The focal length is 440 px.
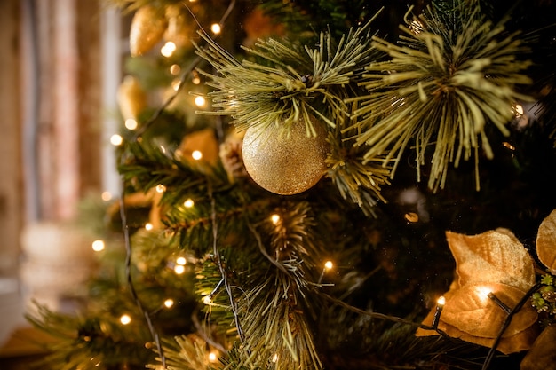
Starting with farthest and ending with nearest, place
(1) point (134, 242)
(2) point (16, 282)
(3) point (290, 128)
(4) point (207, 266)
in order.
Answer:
1. (2) point (16, 282)
2. (1) point (134, 242)
3. (4) point (207, 266)
4. (3) point (290, 128)

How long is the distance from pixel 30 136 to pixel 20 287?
423mm

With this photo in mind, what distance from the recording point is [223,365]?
0.37m

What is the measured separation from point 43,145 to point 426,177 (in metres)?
1.13

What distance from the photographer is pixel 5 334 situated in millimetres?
1162

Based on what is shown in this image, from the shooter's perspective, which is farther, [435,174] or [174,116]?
[174,116]

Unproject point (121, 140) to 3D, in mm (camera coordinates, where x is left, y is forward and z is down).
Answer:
(190, 539, -54)

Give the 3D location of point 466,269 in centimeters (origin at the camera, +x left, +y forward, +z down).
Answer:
(-15, 35, 7)

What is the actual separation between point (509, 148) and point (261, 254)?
242 millimetres

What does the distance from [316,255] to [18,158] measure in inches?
46.3

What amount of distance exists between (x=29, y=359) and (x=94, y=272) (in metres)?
0.26

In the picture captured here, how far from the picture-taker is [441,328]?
35 centimetres

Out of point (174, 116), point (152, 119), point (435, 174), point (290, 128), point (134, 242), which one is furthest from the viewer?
point (174, 116)

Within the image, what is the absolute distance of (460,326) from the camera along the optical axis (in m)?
0.33

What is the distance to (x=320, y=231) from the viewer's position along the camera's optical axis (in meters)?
0.45

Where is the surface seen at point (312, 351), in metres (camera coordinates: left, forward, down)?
(-0.03, 0.35, 0.13)

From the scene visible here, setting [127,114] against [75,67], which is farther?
[75,67]

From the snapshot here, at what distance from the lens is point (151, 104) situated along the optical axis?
1216 millimetres

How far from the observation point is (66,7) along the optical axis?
3.79 feet

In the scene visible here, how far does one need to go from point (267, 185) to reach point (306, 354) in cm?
13

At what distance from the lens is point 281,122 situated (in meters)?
0.32

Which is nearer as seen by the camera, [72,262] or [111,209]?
[111,209]

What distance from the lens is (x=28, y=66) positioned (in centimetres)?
123
